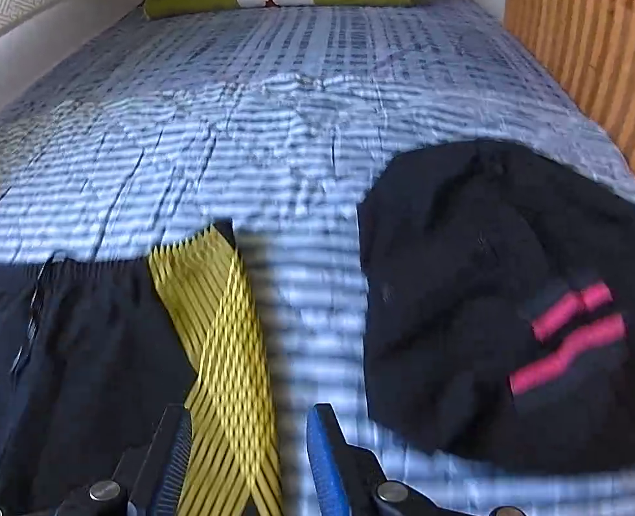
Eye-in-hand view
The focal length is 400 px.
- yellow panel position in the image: (233, 356)
